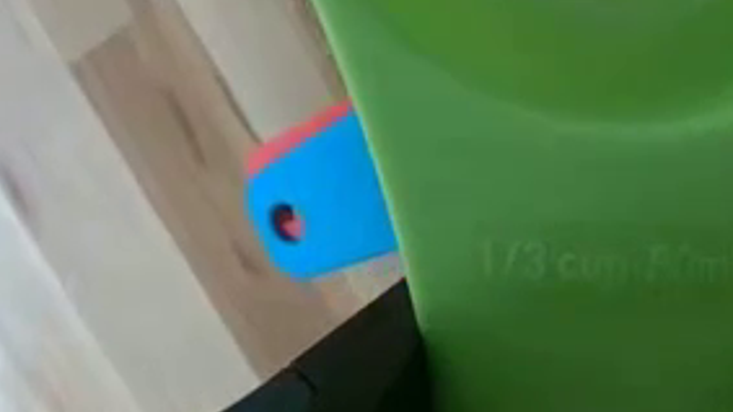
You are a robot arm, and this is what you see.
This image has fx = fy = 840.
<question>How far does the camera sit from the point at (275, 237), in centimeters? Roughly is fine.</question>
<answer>I'd estimate 22 cm.</answer>
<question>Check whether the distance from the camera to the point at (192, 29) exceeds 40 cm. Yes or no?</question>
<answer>no</answer>
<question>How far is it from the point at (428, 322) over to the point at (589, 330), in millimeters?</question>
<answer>About 16 mm apart.</answer>
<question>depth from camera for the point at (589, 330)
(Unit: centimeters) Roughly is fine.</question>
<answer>Estimated at 8 cm.</answer>
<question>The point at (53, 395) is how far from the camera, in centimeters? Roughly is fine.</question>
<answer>Depth: 31 cm.</answer>
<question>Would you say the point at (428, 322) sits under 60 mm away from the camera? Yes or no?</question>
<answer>no</answer>
